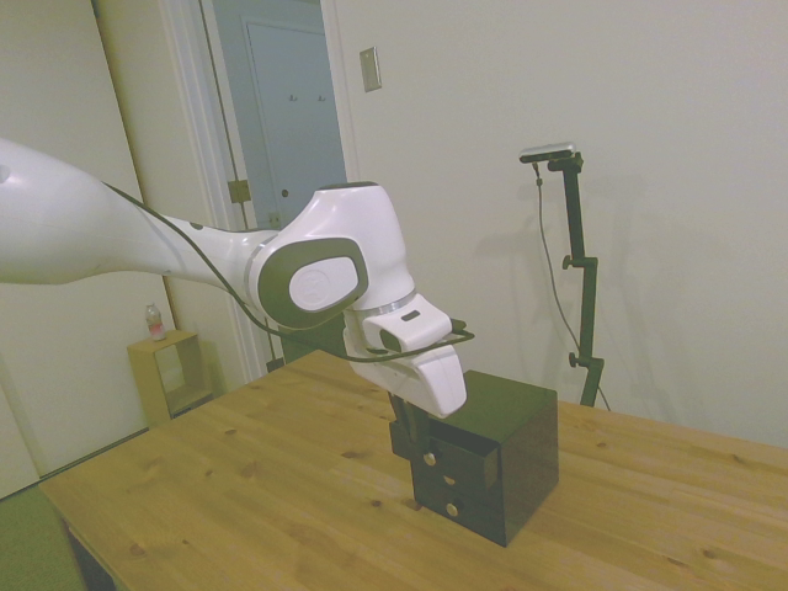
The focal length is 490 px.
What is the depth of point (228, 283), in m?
0.541
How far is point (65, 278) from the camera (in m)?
0.385
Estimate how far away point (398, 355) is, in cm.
51.4
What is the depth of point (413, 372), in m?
0.529
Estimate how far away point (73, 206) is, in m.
0.362
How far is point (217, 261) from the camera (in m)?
0.531
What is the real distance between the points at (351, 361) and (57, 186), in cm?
39.1
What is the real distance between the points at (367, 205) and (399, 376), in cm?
19.7
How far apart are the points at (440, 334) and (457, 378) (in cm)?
5.1
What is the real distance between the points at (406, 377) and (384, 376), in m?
0.052
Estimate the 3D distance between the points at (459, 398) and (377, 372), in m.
0.126
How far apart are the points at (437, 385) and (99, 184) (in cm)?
35.3
